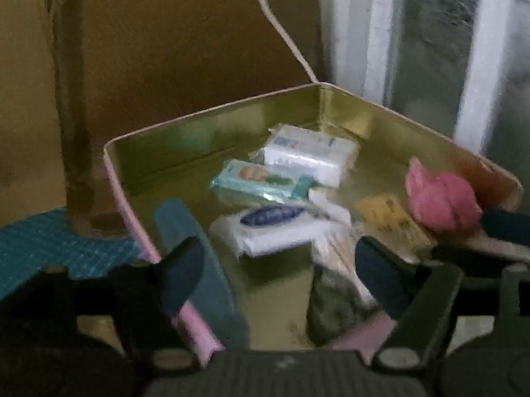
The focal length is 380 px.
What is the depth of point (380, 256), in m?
0.122
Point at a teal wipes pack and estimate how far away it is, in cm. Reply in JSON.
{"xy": [261, 180], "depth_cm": 40.3}
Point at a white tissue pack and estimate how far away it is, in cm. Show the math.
Position in the image: (309, 152)
Edge pixels: (267, 140), (350, 167)
Size in the image = √((350 - 267)² + (167 - 140)²) = 87 px
Real size ≈ 9.9 cm
Depth = focal length × real size / size in the image = 380 × 9.9 / 87 = 43.2 cm
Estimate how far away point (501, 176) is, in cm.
32.0
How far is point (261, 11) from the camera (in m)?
0.460
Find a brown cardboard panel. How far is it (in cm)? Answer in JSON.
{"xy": [189, 49], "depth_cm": 43.0}
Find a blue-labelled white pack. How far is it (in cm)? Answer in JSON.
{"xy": [271, 226], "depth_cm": 31.8}
